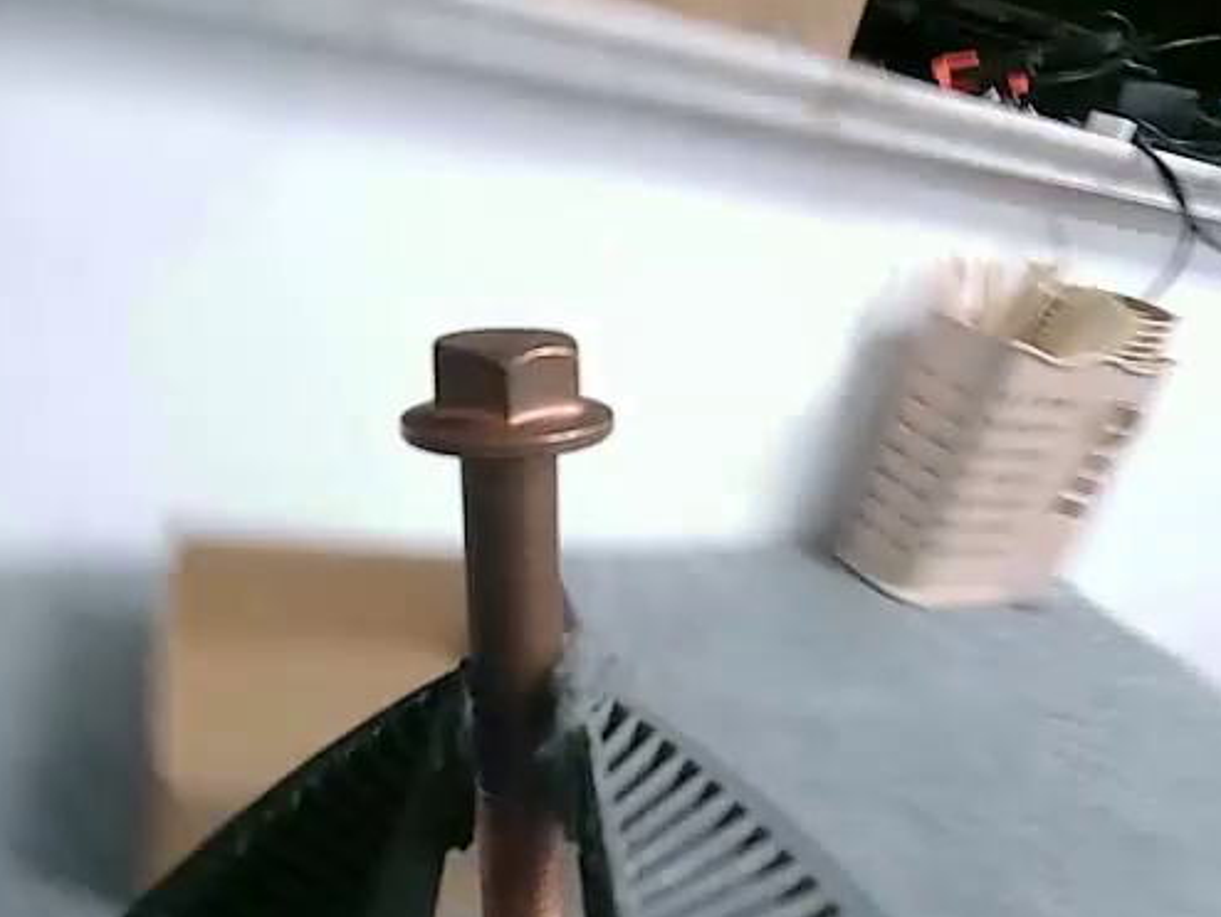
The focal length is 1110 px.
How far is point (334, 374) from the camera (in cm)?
51.7
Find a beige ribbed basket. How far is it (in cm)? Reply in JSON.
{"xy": [1019, 448], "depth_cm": 65.3}
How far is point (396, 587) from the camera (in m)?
0.458
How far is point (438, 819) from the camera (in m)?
0.117
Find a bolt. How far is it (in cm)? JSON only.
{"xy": [512, 562], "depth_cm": 12.1}
